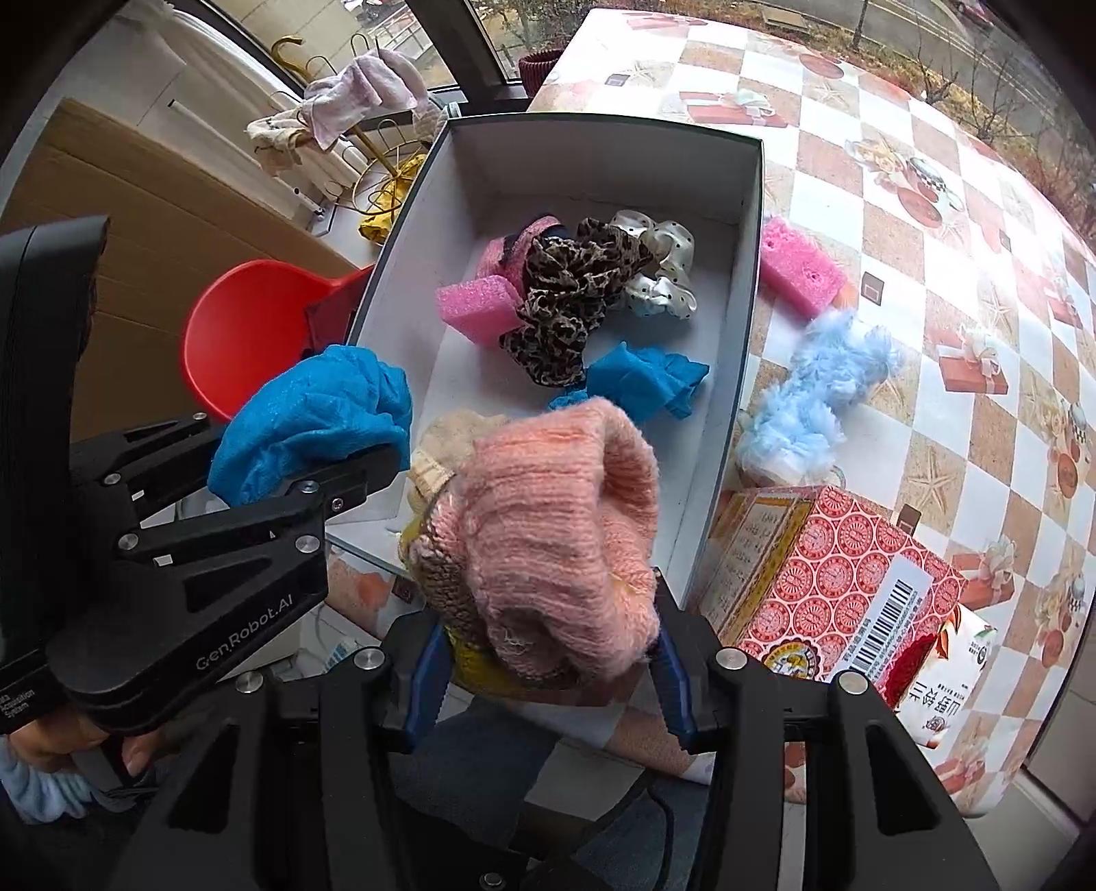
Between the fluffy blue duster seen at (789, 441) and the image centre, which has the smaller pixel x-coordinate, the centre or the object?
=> the centre
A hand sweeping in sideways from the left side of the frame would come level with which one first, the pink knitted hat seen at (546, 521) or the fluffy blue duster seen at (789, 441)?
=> the pink knitted hat
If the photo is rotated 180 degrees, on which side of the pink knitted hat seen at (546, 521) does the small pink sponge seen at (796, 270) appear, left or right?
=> left
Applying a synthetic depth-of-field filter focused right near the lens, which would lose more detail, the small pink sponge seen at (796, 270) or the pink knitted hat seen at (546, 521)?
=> the small pink sponge
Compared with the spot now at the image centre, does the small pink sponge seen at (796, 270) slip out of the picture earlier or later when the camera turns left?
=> earlier
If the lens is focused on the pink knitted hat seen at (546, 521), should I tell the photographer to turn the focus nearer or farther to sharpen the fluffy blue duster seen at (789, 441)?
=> farther
